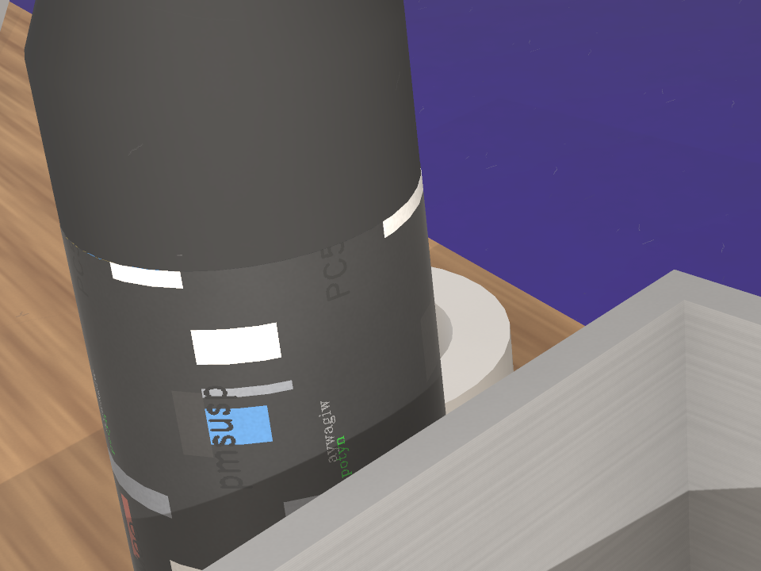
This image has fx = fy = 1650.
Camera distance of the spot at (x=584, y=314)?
1.824m

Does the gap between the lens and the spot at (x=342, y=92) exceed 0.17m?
yes

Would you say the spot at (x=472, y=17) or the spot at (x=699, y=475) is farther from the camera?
the spot at (x=472, y=17)

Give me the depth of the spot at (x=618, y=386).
0.336m

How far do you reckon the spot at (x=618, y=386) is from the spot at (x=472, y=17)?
2.469m

